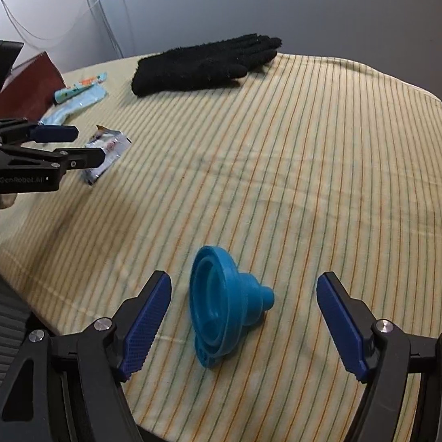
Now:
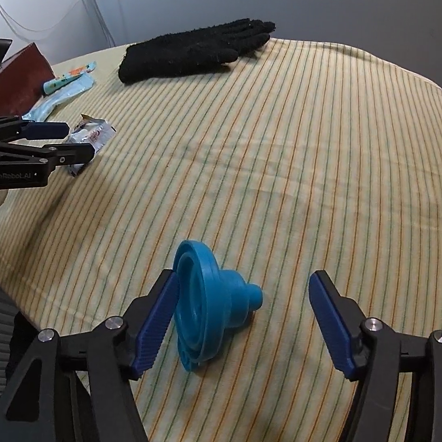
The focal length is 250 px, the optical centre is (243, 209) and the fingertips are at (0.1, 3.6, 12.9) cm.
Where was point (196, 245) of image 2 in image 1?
[216, 249]
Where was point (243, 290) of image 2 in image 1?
[257, 291]
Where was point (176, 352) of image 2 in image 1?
[193, 349]
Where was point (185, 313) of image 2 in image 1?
[202, 312]
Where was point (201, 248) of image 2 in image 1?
[221, 252]
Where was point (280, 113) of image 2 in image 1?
[287, 128]
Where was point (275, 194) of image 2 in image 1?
[284, 204]
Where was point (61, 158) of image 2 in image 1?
[72, 162]
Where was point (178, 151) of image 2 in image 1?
[193, 163]
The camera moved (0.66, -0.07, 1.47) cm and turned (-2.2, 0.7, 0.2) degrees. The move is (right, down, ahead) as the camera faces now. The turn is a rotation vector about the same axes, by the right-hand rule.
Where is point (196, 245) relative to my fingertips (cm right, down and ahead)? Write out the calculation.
Match in image 1: (216, 249)
Lens distortion: small
Corrected for the turn = (216, 249) rotated by (2.2, -0.7, -0.2) degrees = (213, 239)
Shift in x = 213 − 196 = 17 px
Pixels from centre = 213 − 243 = -30 px
Depth = (focal length × move right − pixels from centre × move ahead) ÷ shift = (250 × 0.66 − (-30) × 1.47) ÷ 17 = (165 − (-44.1)) ÷ 17 = 209.1 ÷ 17 = 12.3 cm
Right of the camera = (x − centre x) × depth ÷ focal length = (196 − 243) × 12.3 ÷ 250 = -2.3 cm
Down from the camera = (y − centre y) × depth ÷ focal length = (245 − 209) × 12.3 ÷ 250 = 1.8 cm
From the fingertips = (right, down, depth) − fingertips = (-2.3, 1.8, 12.3) − (0.1, 3.6, 12.9) = (-2.4, -1.8, -0.6) cm
Between the fingers? no
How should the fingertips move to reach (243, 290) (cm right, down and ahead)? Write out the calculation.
Match in image 1: (257, 291)
Lens distortion: too large to triangulate
Estimated depth ≈ 12.2 cm
Right of the camera = (x − centre x) × depth ÷ focal length = (243 − 243) × 12.2 ÷ 250 = 0.0 cm
Down from the camera = (y − centre y) × depth ÷ focal length = (290 − 209) × 12.2 ÷ 250 = 4.0 cm
From the fingertips = (right, down, depth) − fingertips = (0.0, 4.0, 12.2) − (0.1, 3.6, 12.9) = (-0.1, 0.4, -0.7) cm
Between the fingers? yes
